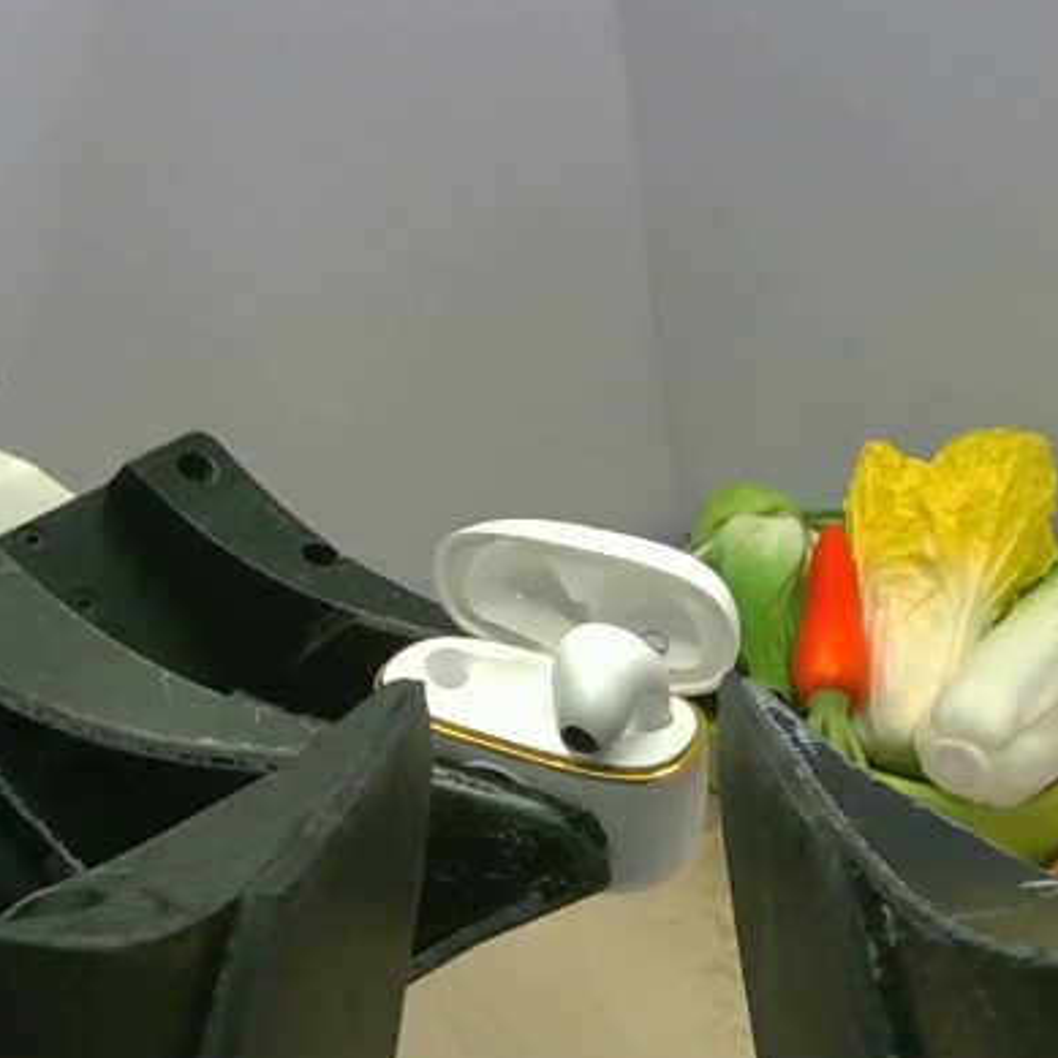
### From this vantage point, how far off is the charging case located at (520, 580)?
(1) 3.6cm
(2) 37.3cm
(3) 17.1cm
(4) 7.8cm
3

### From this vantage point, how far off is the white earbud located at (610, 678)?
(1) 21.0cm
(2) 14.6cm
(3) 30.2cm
2

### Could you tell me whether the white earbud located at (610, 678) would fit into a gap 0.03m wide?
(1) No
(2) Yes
2

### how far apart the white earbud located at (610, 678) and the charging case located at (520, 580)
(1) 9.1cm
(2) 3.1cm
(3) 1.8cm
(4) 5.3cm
2

